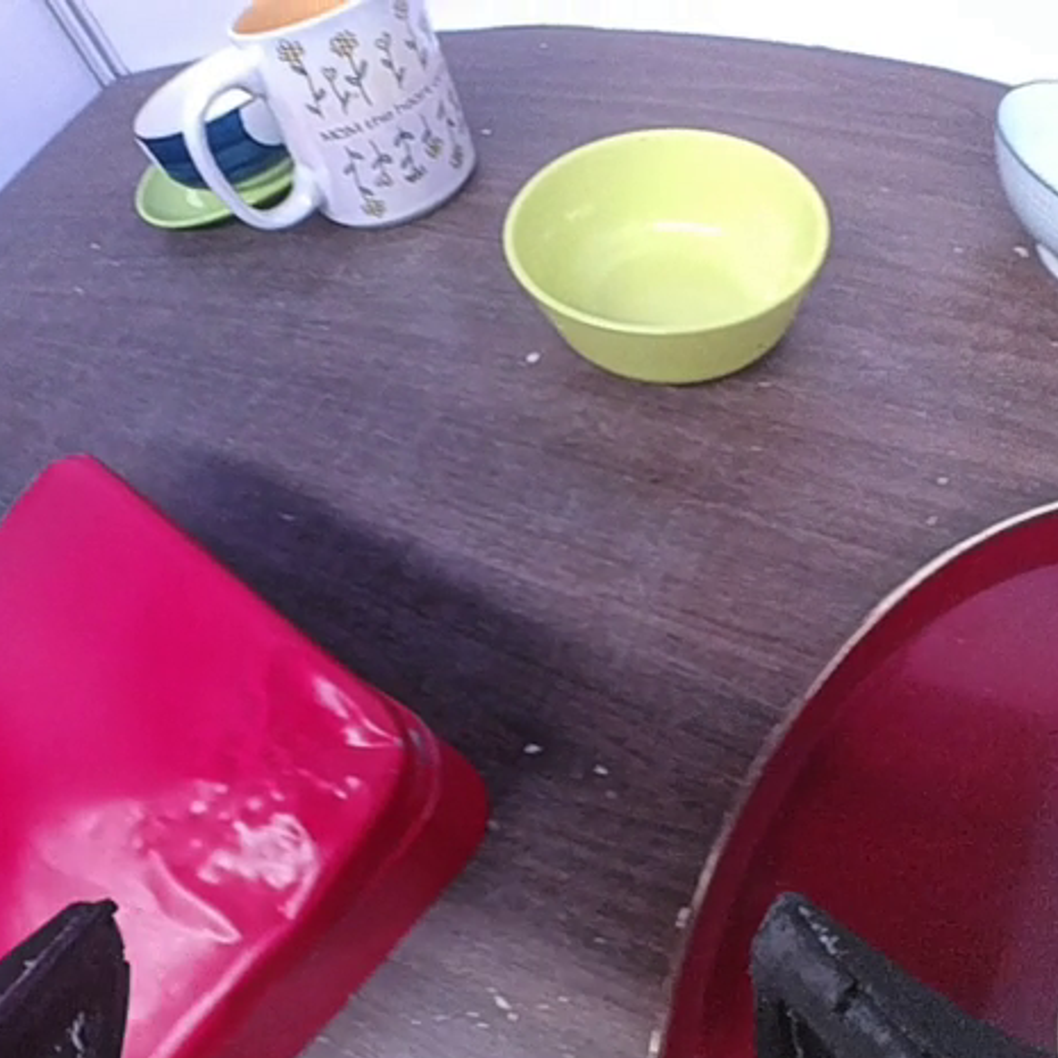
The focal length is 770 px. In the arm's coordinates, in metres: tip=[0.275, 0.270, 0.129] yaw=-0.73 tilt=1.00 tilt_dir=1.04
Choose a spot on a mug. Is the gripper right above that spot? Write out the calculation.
Mug: pixel (353, 78)
Where the gripper would land: (567, 959)
Error right in the picture ≈ -0.037 m
Error up in the picture ≈ 0.316 m
Picture right, in the arm's axes = (cos(yaw), sin(yaw)) = (cos(-0.73), sin(-0.73)) = (0.745, -0.667)
Picture up, in the arm's axes = (-sin(yaw), cos(yaw)) = (0.667, 0.745)
Move = error right × picture right + error up × picture up = -0.037 × (0.745, -0.667) + 0.316 × (0.667, 0.745) = (0.183, 0.260) m
Goal = tip + move = (0.275, 0.270) + (0.183, 0.260) = (0.458, 0.530) m
Distance to move = √(0.183² + 0.260²) = 0.318 m
Lined up (within 0.02 m)? 0.318 ≥ 0.02, so no
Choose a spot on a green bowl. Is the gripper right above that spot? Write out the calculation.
Green bowl: pixel (667, 249)
Where the gripper would land: (567, 959)
Error right in the picture ≈ 0.070 m
Error up in the picture ≈ 0.247 m
Picture right, in the arm's axes = (cos(yaw), sin(yaw)) = (cos(-0.73), sin(-0.73)) = (0.745, -0.667)
Picture up, in the arm's axes = (-sin(yaw), cos(yaw)) = (0.667, 0.745)
Move = error right × picture right + error up × picture up = 0.070 × (0.745, -0.667) + 0.247 × (0.667, 0.745) = (0.217, 0.137) m
Goal = tip + move = (0.275, 0.270) + (0.217, 0.137) = (0.492, 0.407) m
Distance to move = √(0.217² + 0.137²) = 0.257 m
Lined up (within 0.02 m)? 0.257 ≥ 0.02, so no
